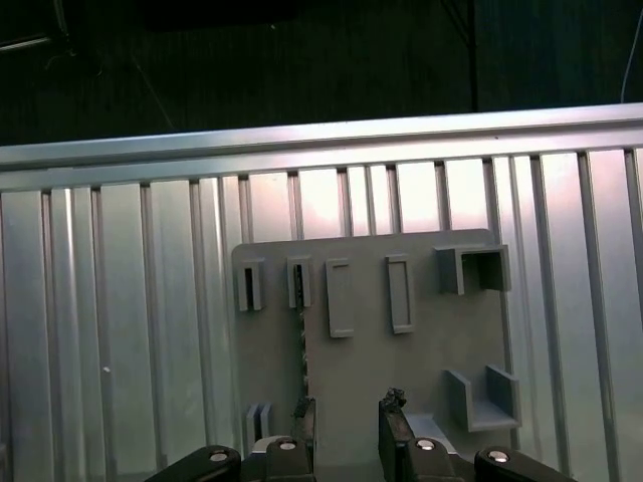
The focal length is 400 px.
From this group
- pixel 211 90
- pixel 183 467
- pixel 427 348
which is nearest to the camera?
pixel 183 467

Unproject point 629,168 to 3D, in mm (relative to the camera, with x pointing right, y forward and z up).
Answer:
(258, 328, 65)

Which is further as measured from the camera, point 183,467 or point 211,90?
point 211,90

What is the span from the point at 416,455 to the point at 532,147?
0.972 ft

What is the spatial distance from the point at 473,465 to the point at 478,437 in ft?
0.75

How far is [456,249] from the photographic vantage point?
0.28 m

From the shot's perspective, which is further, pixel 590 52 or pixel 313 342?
pixel 590 52

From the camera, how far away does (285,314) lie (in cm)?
30.8

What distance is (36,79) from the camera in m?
1.13

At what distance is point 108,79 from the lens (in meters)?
1.13

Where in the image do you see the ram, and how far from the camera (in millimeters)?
(302, 346), 304 millimeters

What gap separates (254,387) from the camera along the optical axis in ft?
1.00

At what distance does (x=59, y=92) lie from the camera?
1.13 m

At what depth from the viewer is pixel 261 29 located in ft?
3.76

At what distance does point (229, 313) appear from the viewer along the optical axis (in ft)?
1.03

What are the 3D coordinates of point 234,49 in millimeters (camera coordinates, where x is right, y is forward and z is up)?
(-247, 1142, 568)

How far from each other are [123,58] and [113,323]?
1096mm

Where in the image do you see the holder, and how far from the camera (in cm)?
(402, 373), 30.8 cm

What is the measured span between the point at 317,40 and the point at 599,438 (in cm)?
114.6
